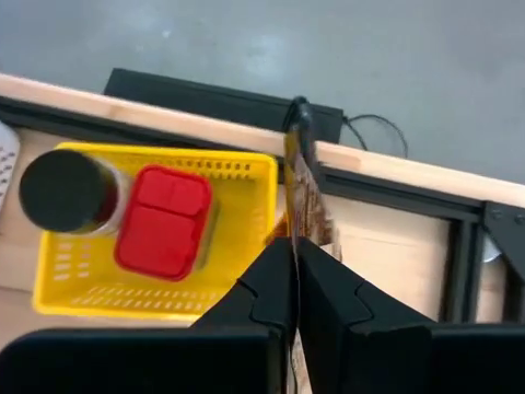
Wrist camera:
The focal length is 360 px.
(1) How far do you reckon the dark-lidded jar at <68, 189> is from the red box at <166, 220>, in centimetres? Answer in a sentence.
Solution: The direct distance between the dark-lidded jar at <68, 189> and the red box at <166, 220> works out to 5.5 cm.
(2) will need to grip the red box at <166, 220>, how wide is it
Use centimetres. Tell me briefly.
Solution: Edge to edge, the red box at <166, 220> spans 4.7 cm.
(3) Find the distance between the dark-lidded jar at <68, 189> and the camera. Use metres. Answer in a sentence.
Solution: In camera coordinates, the dark-lidded jar at <68, 189> has a depth of 0.179 m.
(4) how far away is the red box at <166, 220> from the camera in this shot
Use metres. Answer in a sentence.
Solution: Measured from the camera, the red box at <166, 220> is 0.210 m away.
